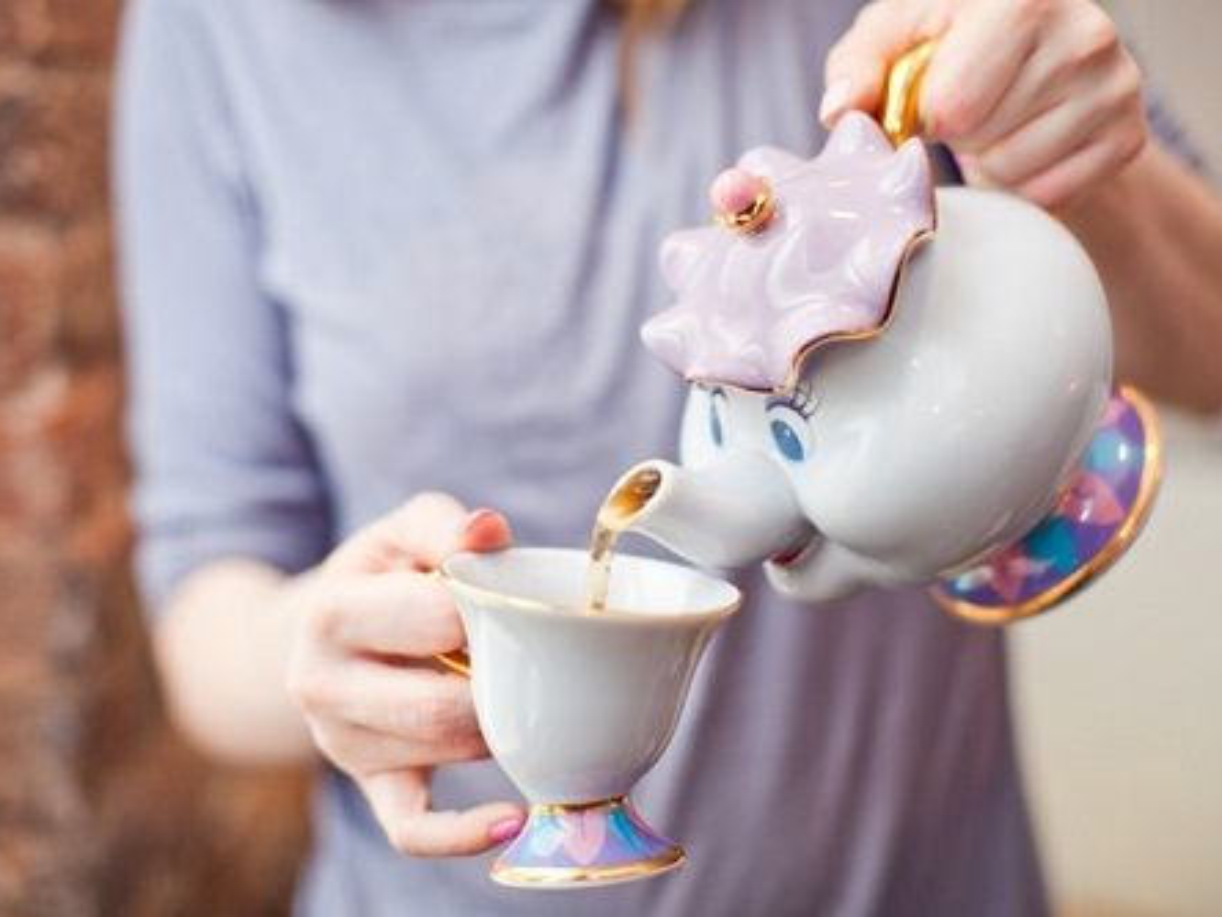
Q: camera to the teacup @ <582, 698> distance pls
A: 636 millimetres, roughly.
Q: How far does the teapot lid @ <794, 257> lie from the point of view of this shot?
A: About 630 millimetres.
